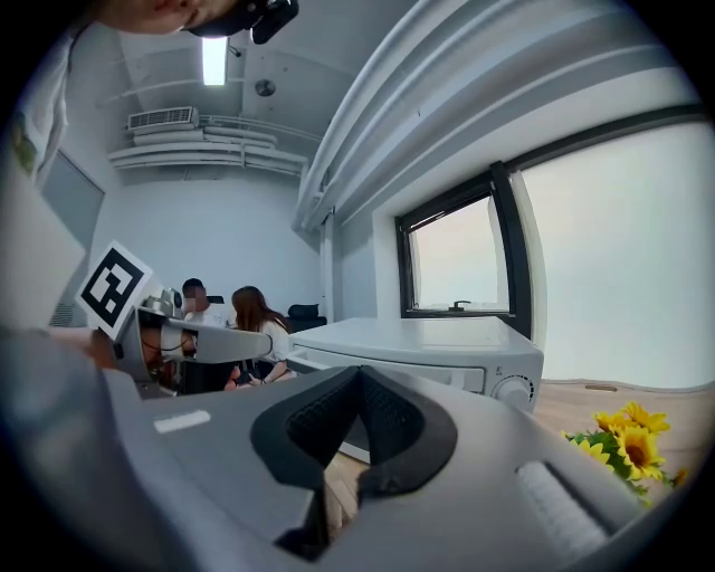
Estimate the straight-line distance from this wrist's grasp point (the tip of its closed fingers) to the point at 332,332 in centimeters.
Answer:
24.6

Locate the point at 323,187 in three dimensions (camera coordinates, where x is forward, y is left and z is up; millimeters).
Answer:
(1904, 462, 1176)

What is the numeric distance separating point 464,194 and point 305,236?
1841 millimetres

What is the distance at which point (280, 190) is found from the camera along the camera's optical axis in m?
1.98

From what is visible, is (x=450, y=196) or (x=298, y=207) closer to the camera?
(x=450, y=196)

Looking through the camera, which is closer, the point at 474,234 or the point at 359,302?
the point at 474,234

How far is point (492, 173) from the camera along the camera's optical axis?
2.340 ft

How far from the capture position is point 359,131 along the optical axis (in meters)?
0.82

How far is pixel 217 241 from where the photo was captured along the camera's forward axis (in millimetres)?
1551

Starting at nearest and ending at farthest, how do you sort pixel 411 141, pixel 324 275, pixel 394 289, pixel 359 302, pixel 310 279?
pixel 411 141
pixel 394 289
pixel 359 302
pixel 324 275
pixel 310 279

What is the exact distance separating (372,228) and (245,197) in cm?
171.6

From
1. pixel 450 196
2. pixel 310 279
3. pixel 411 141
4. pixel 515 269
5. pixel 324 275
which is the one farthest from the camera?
pixel 310 279

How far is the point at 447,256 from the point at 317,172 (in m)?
1.14

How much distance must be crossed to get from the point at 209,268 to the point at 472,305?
2.46 meters

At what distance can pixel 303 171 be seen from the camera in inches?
68.74

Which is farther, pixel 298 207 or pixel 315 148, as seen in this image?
pixel 315 148

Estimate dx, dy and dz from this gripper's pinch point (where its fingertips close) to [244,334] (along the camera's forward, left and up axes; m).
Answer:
(0.021, 0.096, 0.006)

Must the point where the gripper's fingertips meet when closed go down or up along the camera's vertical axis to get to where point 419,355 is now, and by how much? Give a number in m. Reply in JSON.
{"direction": "down", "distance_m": 0.042}

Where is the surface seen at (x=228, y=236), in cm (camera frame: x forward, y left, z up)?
(162.1, 153.2, 52.6)

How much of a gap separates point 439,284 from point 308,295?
58.97 inches

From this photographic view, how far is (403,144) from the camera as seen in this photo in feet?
2.92

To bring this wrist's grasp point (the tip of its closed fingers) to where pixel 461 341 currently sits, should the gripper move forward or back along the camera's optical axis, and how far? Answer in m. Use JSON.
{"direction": "forward", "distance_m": 0.105}

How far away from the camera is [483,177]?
78.2 centimetres

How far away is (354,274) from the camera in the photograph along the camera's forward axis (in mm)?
1663

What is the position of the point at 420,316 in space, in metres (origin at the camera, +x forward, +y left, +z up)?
(1.277, -0.476, -0.279)

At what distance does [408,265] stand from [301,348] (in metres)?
1.24

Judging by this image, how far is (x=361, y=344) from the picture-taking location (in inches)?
9.73
